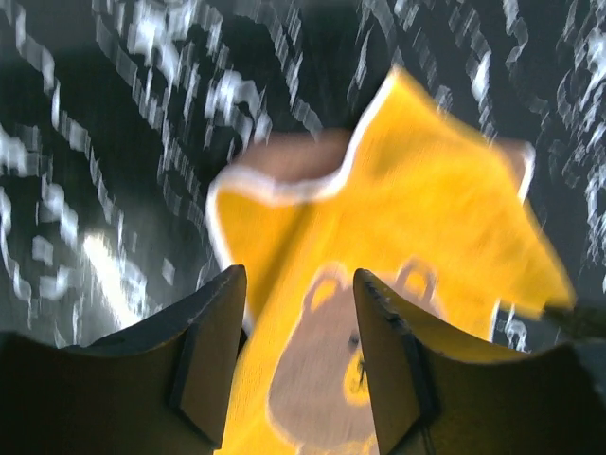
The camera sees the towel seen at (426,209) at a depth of 27.5 cm.
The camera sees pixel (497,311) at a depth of 31.9 cm.
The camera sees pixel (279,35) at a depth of 22.8 cm.
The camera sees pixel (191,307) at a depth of 9.8 cm.
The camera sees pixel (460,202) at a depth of 28.2 cm.
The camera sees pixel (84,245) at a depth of 21.4 cm.
